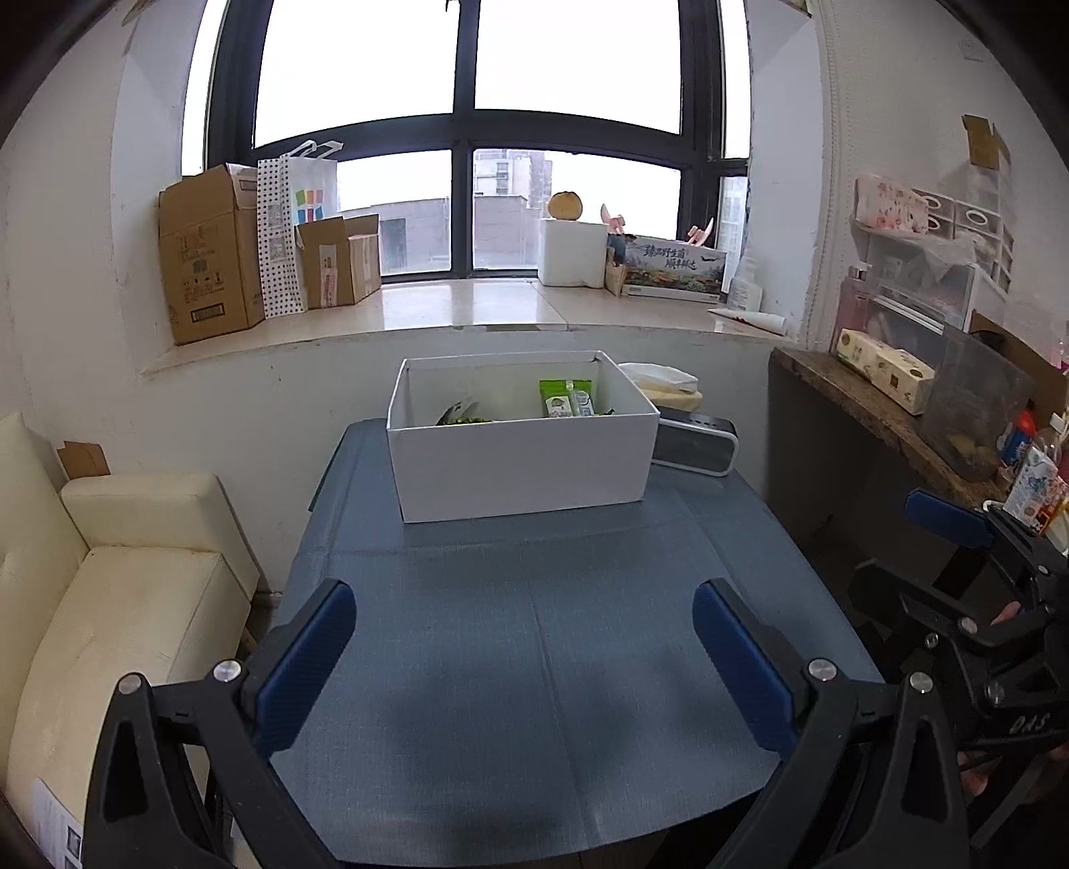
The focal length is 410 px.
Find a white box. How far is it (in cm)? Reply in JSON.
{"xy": [520, 460], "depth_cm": 42.0}
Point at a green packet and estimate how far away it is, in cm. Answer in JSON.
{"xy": [564, 398], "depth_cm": 58.1}
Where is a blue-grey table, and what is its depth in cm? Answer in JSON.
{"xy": [534, 636], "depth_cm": 33.0}
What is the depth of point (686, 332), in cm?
71.2
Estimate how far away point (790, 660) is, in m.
0.069
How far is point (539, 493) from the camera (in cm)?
45.0
